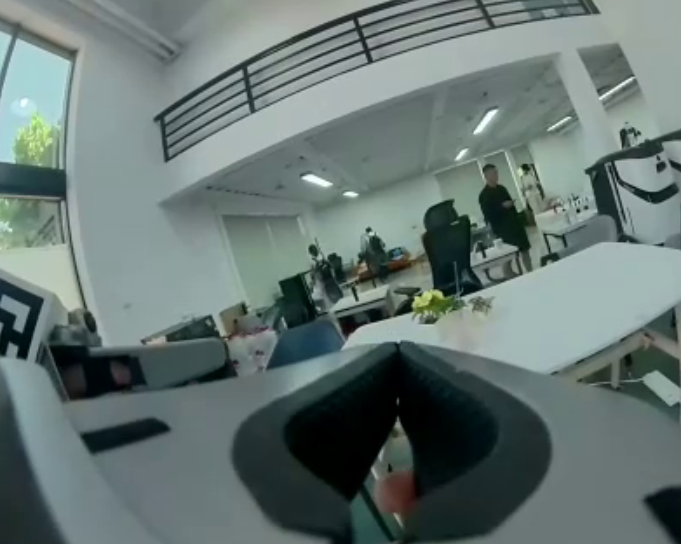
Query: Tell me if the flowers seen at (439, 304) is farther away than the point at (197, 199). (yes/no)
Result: no
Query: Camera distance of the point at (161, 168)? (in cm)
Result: It's 311.2cm away.
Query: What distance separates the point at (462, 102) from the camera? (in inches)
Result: I'd estimate 117.2in.
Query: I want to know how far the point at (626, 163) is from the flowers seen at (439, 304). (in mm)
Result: About 2136mm, straight-line.
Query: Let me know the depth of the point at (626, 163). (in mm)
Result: Its depth is about 1168mm.
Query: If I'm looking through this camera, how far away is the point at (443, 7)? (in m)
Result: About 1.893m from the camera.
